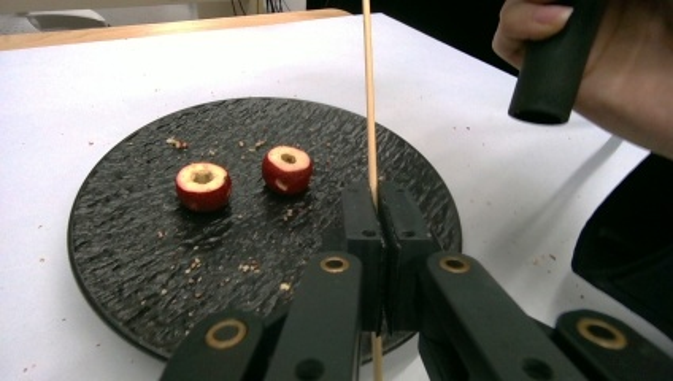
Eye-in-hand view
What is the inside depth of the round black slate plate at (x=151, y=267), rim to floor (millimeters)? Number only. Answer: 15
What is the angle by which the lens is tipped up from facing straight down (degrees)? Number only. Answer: 48
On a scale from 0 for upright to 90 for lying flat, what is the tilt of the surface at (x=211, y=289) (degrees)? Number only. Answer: 78
